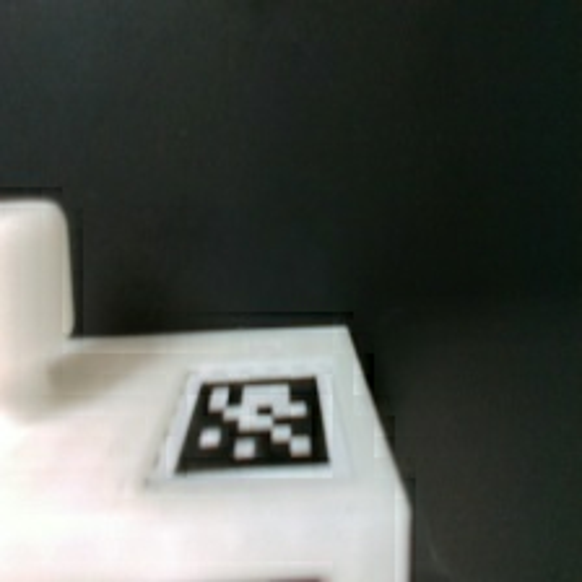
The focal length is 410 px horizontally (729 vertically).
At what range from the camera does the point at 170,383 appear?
73 millimetres

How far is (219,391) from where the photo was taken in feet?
0.233

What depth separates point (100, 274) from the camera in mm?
85

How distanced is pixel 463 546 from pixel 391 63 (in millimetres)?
66

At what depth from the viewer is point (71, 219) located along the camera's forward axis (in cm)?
8.4

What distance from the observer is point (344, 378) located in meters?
0.073

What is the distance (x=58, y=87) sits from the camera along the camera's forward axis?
8.0 cm

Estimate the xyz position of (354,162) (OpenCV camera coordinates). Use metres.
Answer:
(0.012, -0.014, 0.085)

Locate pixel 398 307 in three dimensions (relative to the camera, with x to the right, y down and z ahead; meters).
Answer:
(0.023, 0.003, 0.089)

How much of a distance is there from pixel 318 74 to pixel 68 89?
0.160ft

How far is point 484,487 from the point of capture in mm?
97

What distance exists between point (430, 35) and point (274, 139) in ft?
0.108

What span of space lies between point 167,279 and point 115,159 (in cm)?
1.7

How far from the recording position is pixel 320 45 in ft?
0.266

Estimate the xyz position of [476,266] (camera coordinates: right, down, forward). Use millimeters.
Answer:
(39, -2, 89)

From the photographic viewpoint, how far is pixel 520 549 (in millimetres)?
99

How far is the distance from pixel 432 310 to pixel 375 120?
2.7 centimetres
